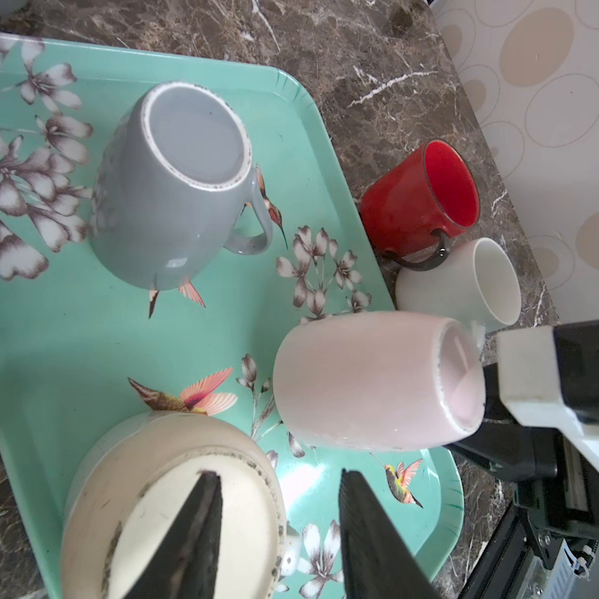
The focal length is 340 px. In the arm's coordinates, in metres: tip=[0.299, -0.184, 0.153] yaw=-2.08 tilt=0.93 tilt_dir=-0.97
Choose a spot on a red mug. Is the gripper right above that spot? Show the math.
Red mug: pixel (420, 204)
Spot straight below the gripper: (225, 471)
Gap right in the picture: about 0.188 m
Gap up in the picture: about 0.191 m
Picture right, in the arm's axes = (cos(yaw), sin(yaw)) = (cos(-2.08), sin(-2.08)) = (-0.487, -0.873)
Picture up, in the arm's axes = (-sin(yaw), cos(yaw)) = (0.873, -0.487)
Move = gap right * picture right + gap up * picture up = 0.188 * (-0.487, -0.873) + 0.191 * (0.873, -0.487) = (0.075, -0.257) m
Goal = tip + move = (0.299, -0.184) + (0.075, -0.257) = (0.374, -0.441) m
Distance to move = sqrt(0.075^2 + (-0.257)^2) = 0.268 m
Lined up (within 0.02 m)? 0.268 >= 0.02, so no
